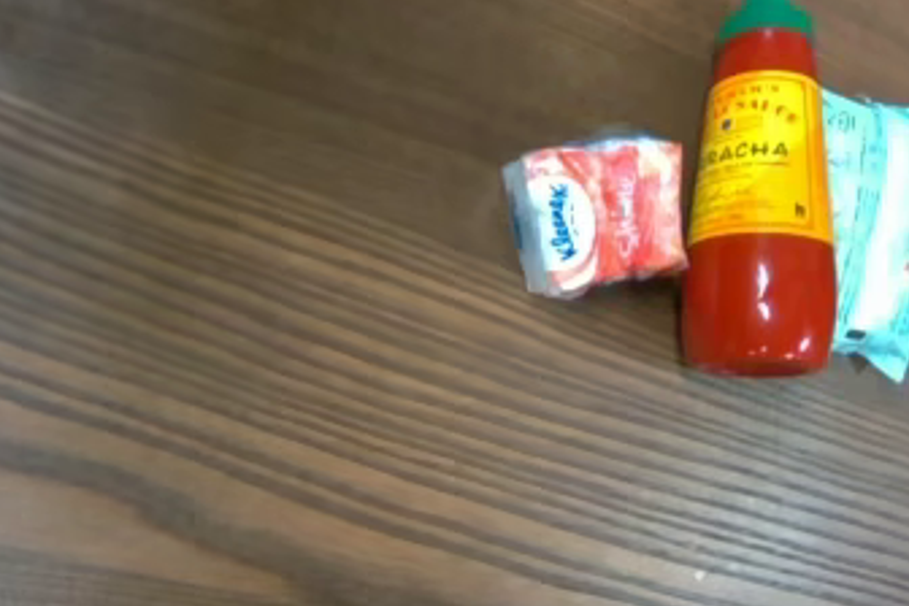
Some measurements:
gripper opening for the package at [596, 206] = 67 millimetres
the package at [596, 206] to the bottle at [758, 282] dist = 68 millimetres
